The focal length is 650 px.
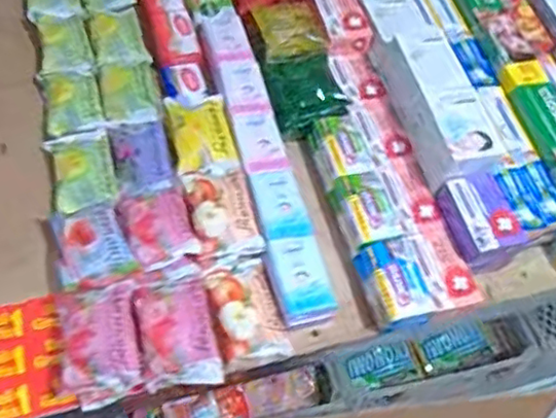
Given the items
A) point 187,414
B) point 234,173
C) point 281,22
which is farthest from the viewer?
point 187,414

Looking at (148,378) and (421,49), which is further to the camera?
(421,49)

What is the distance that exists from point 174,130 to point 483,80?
380 millimetres

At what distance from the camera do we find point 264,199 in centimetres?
68.1

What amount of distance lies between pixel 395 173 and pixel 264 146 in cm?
15.1

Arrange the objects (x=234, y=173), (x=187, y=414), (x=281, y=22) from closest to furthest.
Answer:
(x=234, y=173) → (x=281, y=22) → (x=187, y=414)

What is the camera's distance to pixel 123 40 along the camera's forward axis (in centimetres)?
81.2

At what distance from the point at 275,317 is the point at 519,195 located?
0.971ft

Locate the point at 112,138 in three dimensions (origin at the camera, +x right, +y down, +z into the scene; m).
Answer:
(-0.186, -0.079, 0.725)

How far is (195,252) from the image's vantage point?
0.642 metres

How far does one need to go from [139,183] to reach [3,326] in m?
0.195

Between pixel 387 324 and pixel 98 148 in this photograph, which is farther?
pixel 98 148

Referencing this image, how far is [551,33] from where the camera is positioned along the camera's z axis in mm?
834

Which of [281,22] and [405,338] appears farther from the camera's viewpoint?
[405,338]

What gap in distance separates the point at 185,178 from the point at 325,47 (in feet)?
0.789

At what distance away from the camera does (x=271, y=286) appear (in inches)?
25.61

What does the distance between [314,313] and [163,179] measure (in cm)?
21.6

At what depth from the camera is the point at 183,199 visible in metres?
0.663

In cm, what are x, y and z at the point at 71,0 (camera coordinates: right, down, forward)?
(-26.7, -26.9, 83.6)

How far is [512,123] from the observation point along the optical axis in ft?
2.491

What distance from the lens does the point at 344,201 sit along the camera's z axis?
68.7cm

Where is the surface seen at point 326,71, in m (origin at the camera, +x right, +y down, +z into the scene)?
(0.057, -0.161, 0.760)

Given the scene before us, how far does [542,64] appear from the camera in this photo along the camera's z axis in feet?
2.583
